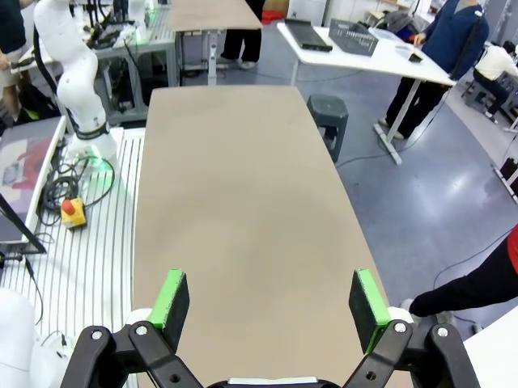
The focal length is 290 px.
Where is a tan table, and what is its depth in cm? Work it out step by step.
Position in the image: (244, 179)
Edges: (135, 235), (363, 235)
Size in the image = 363 − 135 = 228 px
Physical size ≈ 60.2 cm
Depth = focal length × physical size ÷ size in the image = 290 × 60.2 ÷ 228 = 76.6 cm
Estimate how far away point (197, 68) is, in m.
2.724
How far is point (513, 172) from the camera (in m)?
2.281
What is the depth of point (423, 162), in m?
2.371
